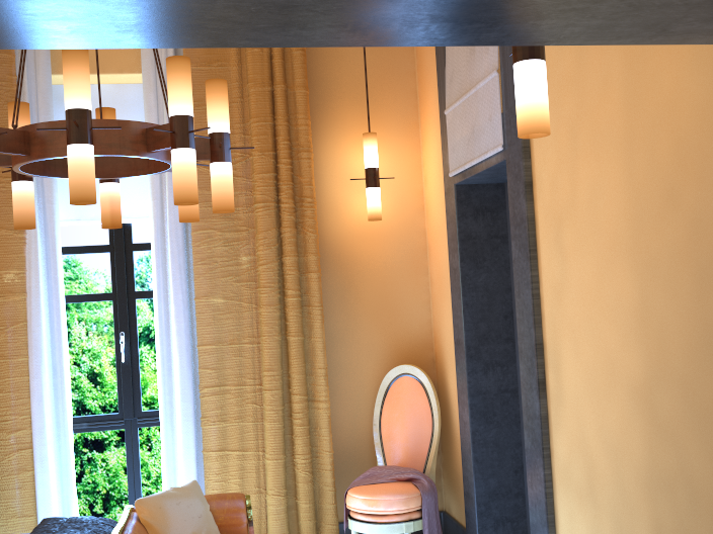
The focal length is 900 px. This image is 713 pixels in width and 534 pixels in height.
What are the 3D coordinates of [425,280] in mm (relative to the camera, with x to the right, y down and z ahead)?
(441, 87, 5689)

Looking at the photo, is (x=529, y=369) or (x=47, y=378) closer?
(x=529, y=369)

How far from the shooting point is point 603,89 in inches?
124

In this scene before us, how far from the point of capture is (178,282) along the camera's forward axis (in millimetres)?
5277

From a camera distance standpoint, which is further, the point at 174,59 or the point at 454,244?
the point at 454,244

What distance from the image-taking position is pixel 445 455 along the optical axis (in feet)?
18.3

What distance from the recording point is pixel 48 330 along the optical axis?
521 centimetres

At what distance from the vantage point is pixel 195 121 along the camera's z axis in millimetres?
5345

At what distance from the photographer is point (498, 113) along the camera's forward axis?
161 inches

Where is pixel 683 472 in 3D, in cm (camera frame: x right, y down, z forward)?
(101, 64, 274)

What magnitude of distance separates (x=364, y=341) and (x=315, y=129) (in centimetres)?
136

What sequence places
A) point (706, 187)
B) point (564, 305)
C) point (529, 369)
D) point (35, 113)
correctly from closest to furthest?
1. point (706, 187)
2. point (564, 305)
3. point (529, 369)
4. point (35, 113)

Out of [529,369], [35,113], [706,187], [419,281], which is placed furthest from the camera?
[419,281]

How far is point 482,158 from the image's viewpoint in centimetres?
434

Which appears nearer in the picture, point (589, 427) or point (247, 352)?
point (589, 427)

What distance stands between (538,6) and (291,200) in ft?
12.2

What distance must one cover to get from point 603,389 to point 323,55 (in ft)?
10.4

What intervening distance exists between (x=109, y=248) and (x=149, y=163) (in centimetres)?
198

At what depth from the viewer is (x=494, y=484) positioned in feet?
16.0

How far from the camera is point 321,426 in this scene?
535cm

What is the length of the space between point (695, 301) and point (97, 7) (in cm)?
187

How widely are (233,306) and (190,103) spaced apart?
2.25m

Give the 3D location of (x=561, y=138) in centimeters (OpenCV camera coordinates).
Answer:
(81, -51, 352)
